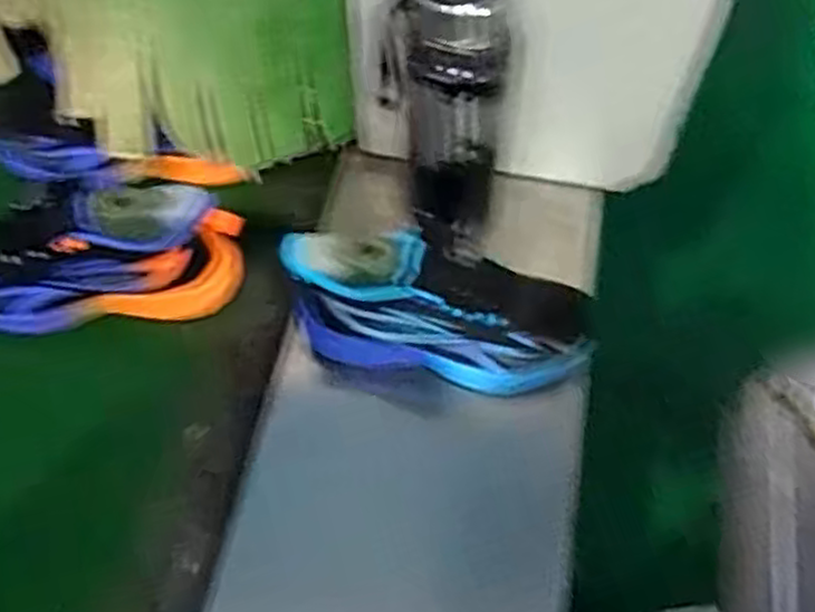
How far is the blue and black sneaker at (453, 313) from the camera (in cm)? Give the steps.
Edge pixels: (288, 277), (591, 340)
Real size across the line of sight ≈ 23.5 cm
Size in pixels = √((591 - 288)² + (340 - 277)²) = 309 px
Focal length ≈ 800 px
Distance from the camera = focal length × real size / size in pixels = 800 × 23.5 / 309 = 60.8 cm
